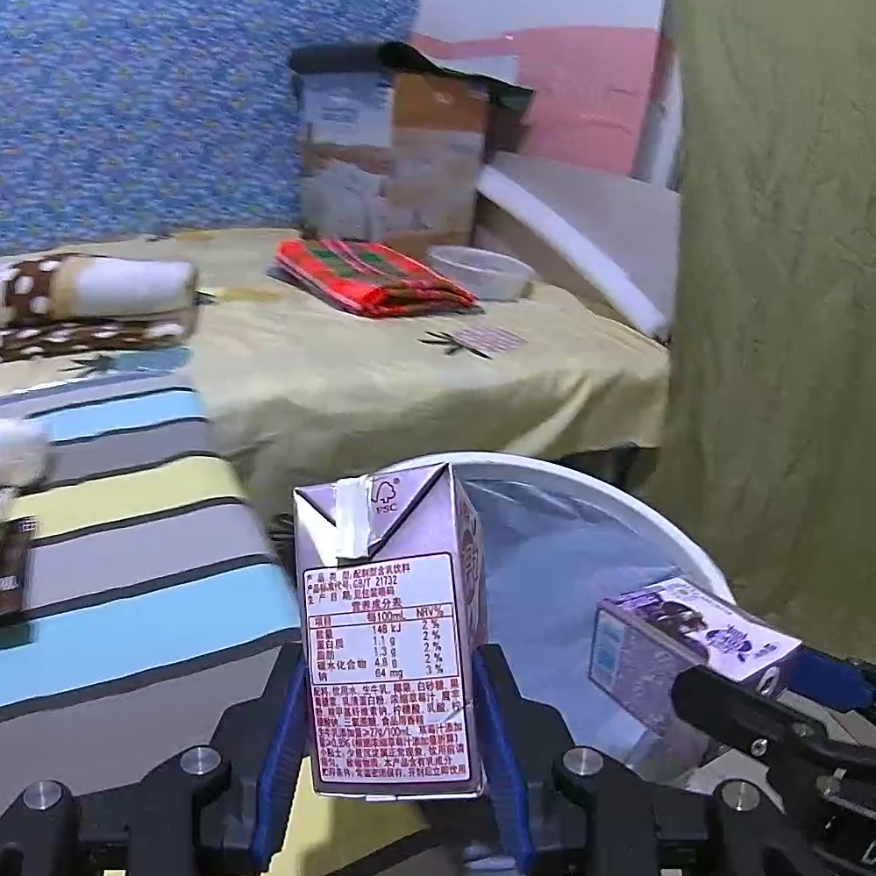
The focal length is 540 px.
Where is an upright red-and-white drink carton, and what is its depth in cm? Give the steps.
Location: (388, 630)
Opposite edges: (385, 473), (401, 799)
Size in pixels = √((401 - 385)² + (799 - 473)²) = 326 px
Actual size ≈ 7.1 cm
Distance from the camera = focal length × actual size / size in pixels = 540 × 7.1 / 326 = 11.8 cm
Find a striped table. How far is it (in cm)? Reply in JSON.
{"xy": [138, 604], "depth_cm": 22.5}
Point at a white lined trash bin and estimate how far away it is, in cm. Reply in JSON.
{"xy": [678, 542], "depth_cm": 31.5}
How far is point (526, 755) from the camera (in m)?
0.080
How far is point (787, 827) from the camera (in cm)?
5.3
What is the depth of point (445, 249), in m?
1.132
